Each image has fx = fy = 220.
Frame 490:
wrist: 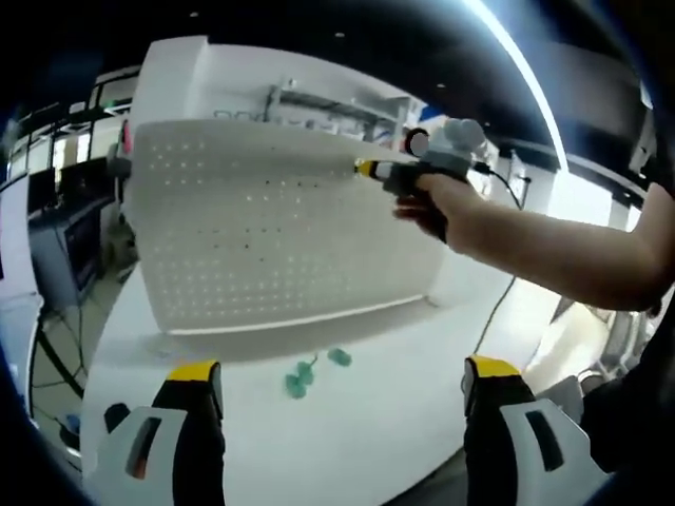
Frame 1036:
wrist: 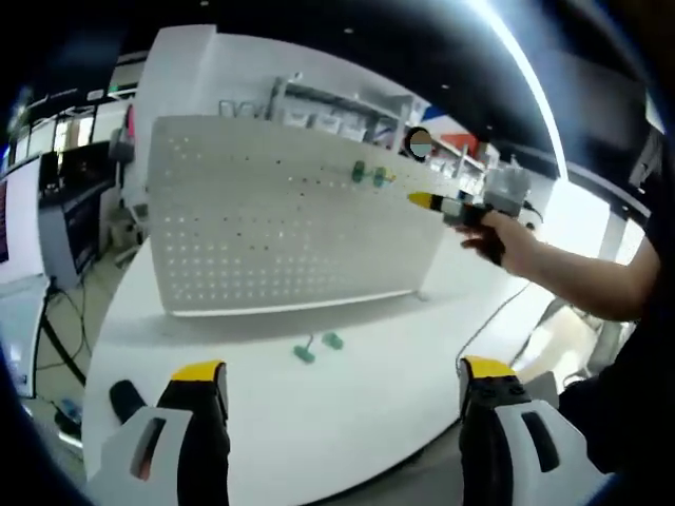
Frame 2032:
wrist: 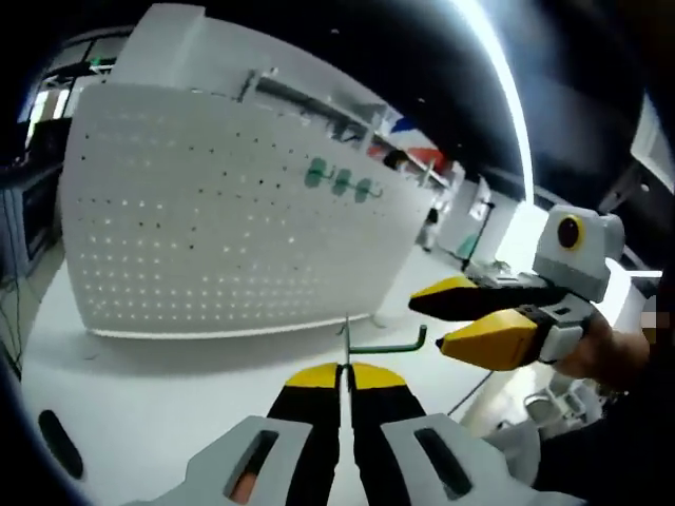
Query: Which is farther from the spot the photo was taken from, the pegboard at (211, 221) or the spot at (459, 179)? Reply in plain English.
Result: My answer is the spot at (459, 179).
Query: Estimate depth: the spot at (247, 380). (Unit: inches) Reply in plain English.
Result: About 11.7 in.
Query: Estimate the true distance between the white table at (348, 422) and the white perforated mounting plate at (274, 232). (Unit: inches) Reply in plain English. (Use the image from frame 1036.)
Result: Best guess: 13.3 in.
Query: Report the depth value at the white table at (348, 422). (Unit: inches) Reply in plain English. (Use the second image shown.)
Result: Roughly 10.8 in from the viewpoint.
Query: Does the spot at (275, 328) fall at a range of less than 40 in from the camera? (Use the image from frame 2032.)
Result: yes
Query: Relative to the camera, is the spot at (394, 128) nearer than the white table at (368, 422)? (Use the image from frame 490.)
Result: no
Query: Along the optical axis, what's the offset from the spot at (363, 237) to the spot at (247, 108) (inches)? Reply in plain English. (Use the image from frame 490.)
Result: The gap is 63.2 in.
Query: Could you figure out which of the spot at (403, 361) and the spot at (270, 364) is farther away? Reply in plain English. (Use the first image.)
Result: the spot at (403, 361)
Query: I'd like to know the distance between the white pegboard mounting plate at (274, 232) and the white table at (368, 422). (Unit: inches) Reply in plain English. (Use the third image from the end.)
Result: About 13.0 in apart.
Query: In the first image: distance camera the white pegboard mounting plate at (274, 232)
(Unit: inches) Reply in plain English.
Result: Maybe 13.7 in.
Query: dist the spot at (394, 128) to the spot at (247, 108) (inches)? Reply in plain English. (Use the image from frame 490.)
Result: I get 72.3 in.
